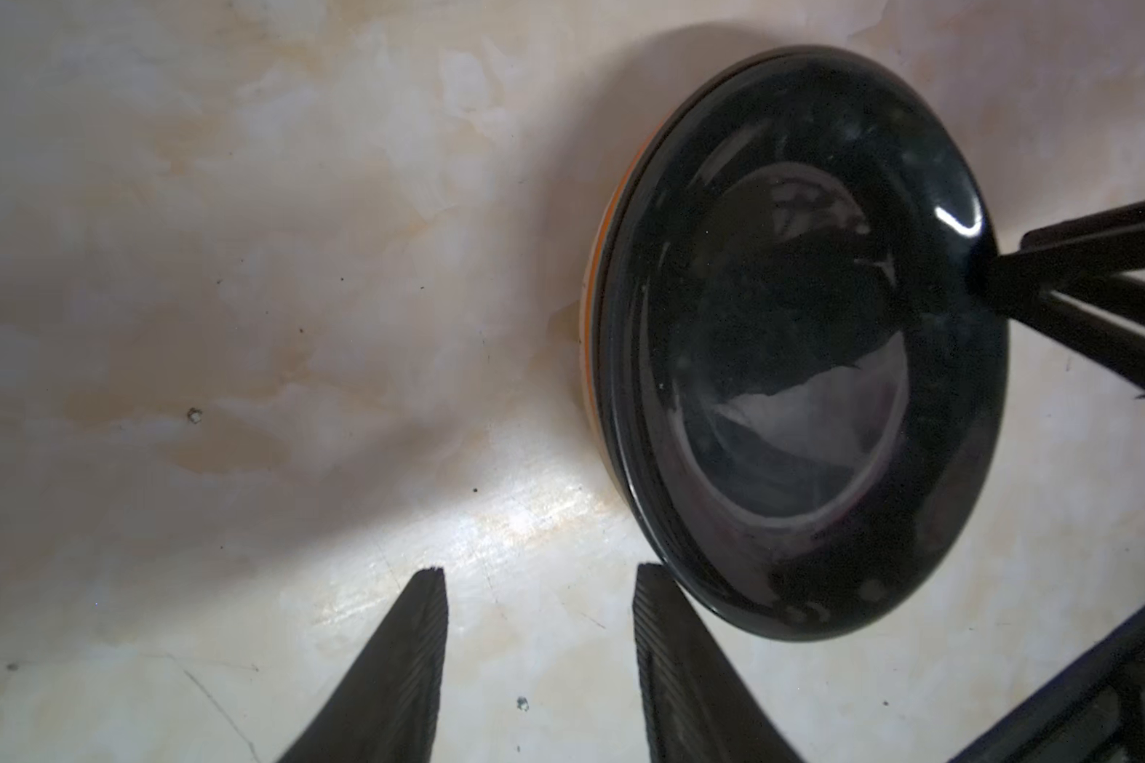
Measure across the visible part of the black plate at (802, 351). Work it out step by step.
Physical size ≈ 15.6 cm
Edges: (759, 56), (837, 633)
Size in pixels = sqrt((837 - 759)^2 + (633 - 56)^2) = 582 px
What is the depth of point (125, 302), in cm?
11.9
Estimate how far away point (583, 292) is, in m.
0.15
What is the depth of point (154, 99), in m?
0.12
